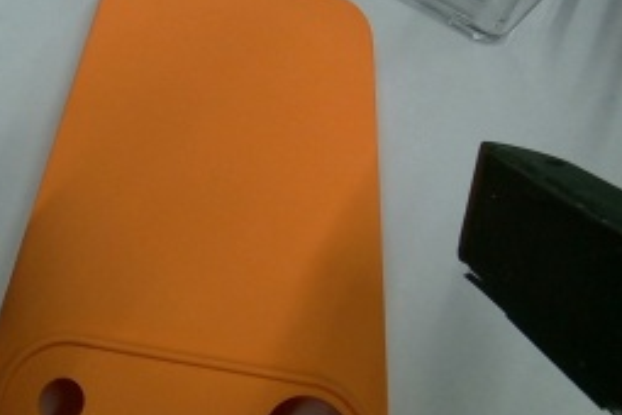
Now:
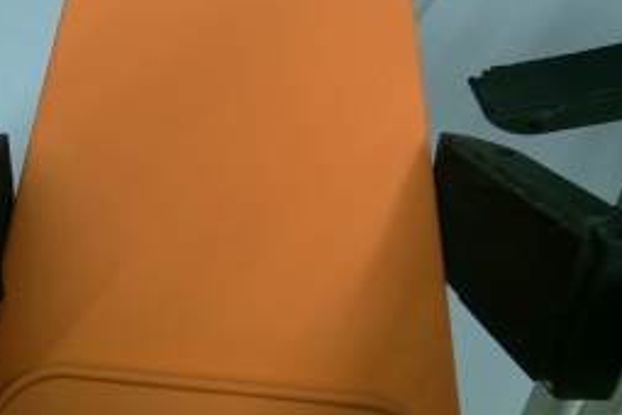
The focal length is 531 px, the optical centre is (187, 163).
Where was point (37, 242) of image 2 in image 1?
moved
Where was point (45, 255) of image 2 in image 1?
moved
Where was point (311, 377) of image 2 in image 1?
moved
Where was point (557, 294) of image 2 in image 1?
on the gripper
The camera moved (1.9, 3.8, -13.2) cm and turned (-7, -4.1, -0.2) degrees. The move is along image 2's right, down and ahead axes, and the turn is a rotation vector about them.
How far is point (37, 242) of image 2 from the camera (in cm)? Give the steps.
Match in image 1: it moved, so can't triangulate
Depth ~ 8.3 cm
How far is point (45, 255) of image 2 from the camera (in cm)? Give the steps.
Match in image 1: it moved, so can't triangulate
Depth ~ 8.2 cm
